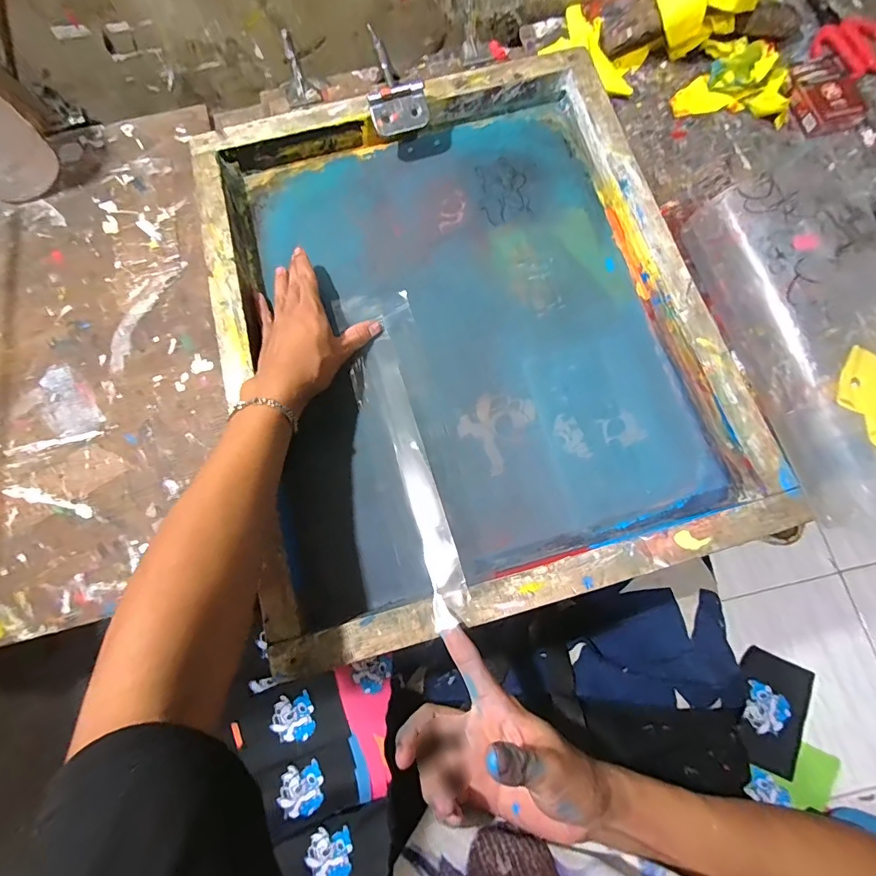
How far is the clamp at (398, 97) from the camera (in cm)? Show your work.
Edge pixels: (368, 23), (392, 139)
True size ≈ 13.0 cm
Apparent size = sqrt((392 - 368)^2 + (139 - 23)^2) = 118 px
Focal length ≈ 450 px
Distance = focal length * true size / apparent size = 450 * 13.0 / 118 = 49.6 cm
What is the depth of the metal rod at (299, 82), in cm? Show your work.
Edge pixels: (285, 27), (308, 105)
True size ≈ 8.8 cm
Apparent size = sqrt((308 - 285)^2 + (105 - 27)^2) = 81 px
Distance = focal length * true size / apparent size = 450 * 8.8 / 81 = 48.9 cm
